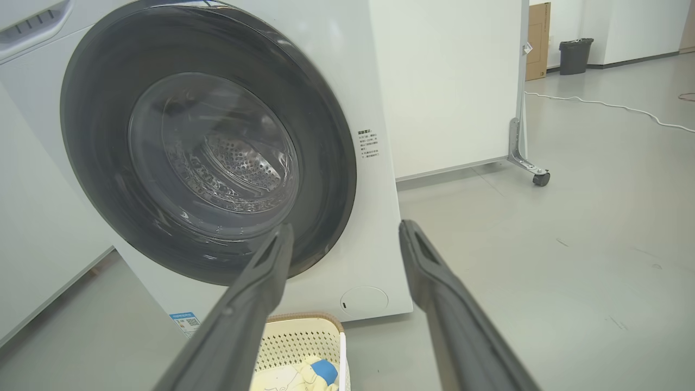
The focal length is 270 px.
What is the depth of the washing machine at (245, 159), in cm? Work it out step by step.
Actual size ≈ 57.4 cm
Endpoints: (54, 161), (390, 158)
Size in pixels = √((390 − 54)² + (161 − 158)²) = 336 px
Distance = focal length × actual size / size in pixels = 270 × 57.4 / 336 = 46.1 cm
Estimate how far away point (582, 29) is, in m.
2.65
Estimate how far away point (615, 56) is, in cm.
243.2
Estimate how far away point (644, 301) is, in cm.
53.4
